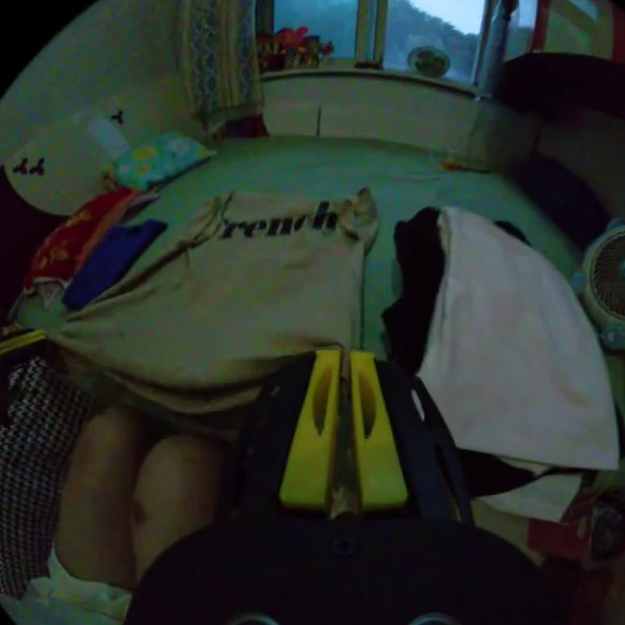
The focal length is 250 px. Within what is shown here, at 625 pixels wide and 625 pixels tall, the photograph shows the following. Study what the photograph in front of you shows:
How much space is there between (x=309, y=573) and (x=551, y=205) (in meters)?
1.619

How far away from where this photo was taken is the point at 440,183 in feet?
3.328

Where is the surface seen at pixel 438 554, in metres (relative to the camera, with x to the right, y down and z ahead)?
(0.025, 0.050, 0.030)

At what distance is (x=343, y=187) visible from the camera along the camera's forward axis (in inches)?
37.68

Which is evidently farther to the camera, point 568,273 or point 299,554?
point 568,273

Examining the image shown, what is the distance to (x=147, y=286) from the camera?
0.605 m

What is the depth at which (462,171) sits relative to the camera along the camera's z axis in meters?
1.188

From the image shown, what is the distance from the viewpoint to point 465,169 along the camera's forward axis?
122.5cm

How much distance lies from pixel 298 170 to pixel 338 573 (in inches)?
53.33

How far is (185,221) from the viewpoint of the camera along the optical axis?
2.906ft

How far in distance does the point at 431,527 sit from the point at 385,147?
1937 millimetres

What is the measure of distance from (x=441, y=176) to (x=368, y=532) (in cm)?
146.9

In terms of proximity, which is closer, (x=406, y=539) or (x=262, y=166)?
(x=406, y=539)

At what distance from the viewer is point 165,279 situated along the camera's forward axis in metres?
0.617

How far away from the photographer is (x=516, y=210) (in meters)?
0.881

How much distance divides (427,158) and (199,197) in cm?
133.6

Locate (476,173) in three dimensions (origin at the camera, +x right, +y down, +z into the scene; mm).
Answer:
(946, -918, 1204)

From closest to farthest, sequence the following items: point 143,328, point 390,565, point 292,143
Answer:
1. point 390,565
2. point 143,328
3. point 292,143

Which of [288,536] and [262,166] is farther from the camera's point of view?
[262,166]

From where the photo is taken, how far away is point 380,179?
40.07 inches

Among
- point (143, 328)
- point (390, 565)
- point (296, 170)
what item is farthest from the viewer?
point (296, 170)

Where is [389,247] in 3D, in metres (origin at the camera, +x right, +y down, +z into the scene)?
(0.199, -0.178, 0.635)

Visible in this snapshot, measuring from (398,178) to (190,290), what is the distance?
98.9 centimetres
